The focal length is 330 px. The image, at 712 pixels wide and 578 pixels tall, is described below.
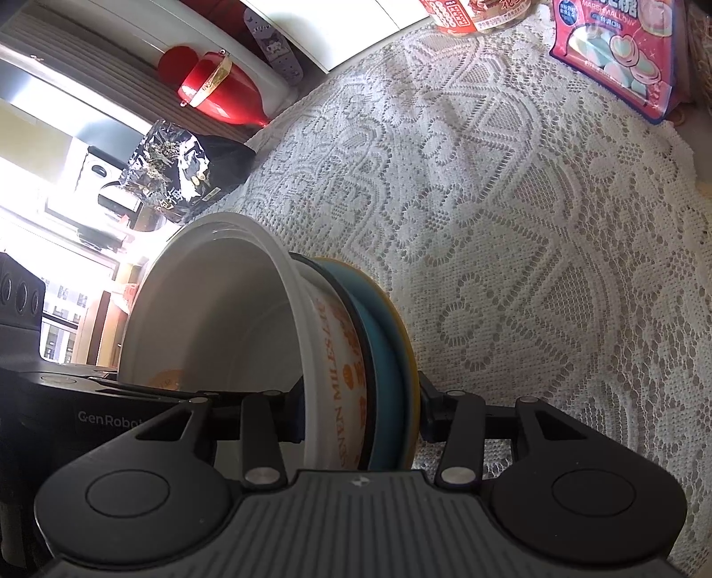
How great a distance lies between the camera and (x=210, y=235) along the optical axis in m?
0.12

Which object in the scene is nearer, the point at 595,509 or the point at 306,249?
the point at 595,509

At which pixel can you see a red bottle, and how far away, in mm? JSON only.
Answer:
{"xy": [222, 89], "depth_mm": 1096}

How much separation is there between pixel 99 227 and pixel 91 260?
438 millimetres

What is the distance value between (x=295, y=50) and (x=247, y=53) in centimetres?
32.4

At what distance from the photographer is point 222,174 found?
413 millimetres

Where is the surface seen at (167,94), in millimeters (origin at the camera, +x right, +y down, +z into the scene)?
(-921, -984, 1162)

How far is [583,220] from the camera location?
0.15 meters

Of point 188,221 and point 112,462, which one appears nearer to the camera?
point 112,462

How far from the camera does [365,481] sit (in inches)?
2.16

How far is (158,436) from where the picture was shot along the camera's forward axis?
0.07 metres

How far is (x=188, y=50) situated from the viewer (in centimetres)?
104.9

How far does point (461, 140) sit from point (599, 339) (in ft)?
0.55

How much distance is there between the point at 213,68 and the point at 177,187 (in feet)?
3.37

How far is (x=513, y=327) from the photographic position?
16.0cm

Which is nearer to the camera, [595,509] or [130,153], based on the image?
[595,509]

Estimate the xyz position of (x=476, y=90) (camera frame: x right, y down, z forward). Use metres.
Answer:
(0.097, -0.176, 0.226)

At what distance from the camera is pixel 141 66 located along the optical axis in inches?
40.81
